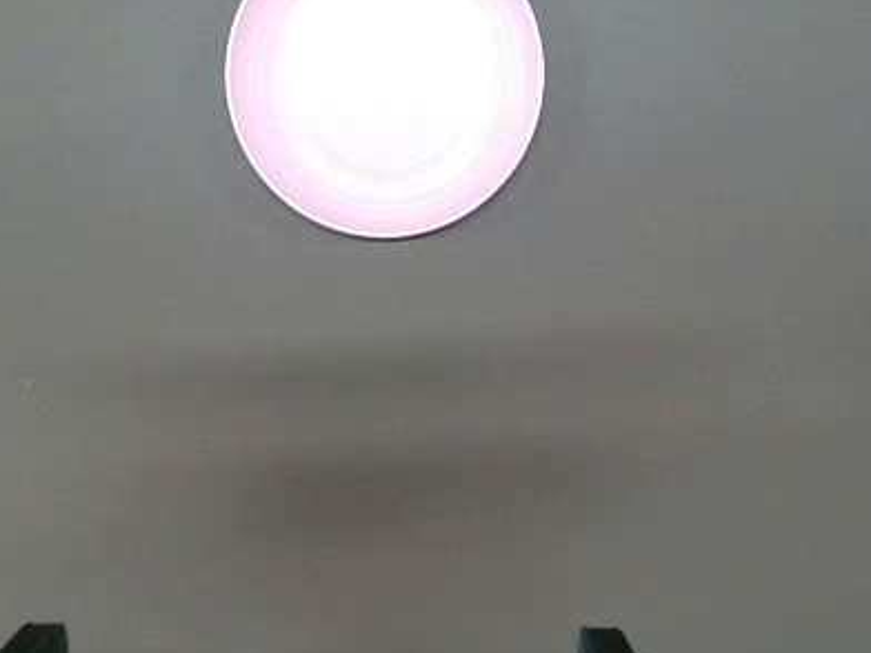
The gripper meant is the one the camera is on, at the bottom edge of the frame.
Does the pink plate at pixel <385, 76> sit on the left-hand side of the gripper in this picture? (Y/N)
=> N.
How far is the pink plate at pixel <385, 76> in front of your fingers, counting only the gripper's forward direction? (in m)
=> The pink plate at pixel <385, 76>: 0.403 m.
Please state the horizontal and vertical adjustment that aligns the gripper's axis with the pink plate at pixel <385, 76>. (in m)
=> It's 0.013 m right and 0.184 m up in the gripper's frame.
